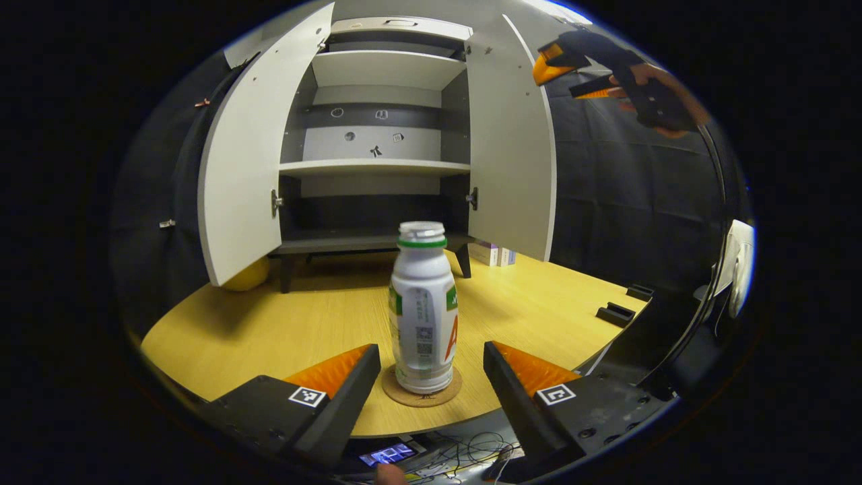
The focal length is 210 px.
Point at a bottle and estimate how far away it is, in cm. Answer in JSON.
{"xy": [423, 310], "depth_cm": 16.5}
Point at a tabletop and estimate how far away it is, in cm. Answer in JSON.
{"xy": [283, 323], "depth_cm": 32.4}
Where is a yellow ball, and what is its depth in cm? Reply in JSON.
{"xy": [248, 275], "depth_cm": 40.9}
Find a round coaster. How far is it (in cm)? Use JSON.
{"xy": [421, 400], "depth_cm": 19.2}
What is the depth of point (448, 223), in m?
0.675
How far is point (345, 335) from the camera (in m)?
0.326
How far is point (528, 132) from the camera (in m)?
0.307
